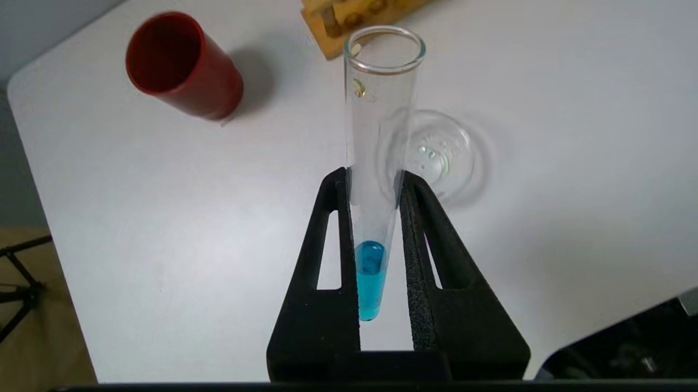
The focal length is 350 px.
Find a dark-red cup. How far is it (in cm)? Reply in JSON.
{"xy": [180, 68], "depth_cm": 38.4}
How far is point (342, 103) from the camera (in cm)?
37.9
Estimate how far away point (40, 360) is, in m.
1.322
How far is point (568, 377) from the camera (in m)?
0.311
